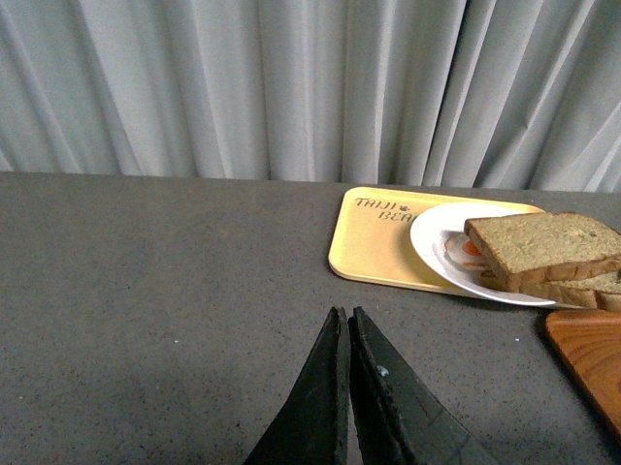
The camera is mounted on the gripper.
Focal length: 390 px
[request] The spot at (301, 309) — depth (cm)? A rough figure will do. Use a full sentence.
[reply] Measured from the camera, the spot at (301, 309) is 42 centimeters away.
[request] Is distance camera to the spot at (584, 58) smaller than 40 centimeters? Yes or no?
[reply] no
[request] Judging from the image, how far is the spot at (220, 67) from the spot at (301, 309) (cm)? A rough figure will do. Use a full sentence.
[reply] Between the spot at (220, 67) and the spot at (301, 309), the distance is 40 centimeters.
[request] Guess how far the spot at (316, 70) is from the lens. I need it in cm. A rough figure will do. Use a full sentence.
[reply] The spot at (316, 70) has a depth from the camera of 60 centimeters.
[request] the depth at the spot at (378, 187) (cm)? A rough figure will do. Tell me briefly.
[reply] The depth of the spot at (378, 187) is 68 centimeters.
[request] Depth reading at the spot at (398, 36) (cm)? A rough figure will do. Use a full sentence.
[reply] The photo places the spot at (398, 36) at a depth of 55 centimeters.
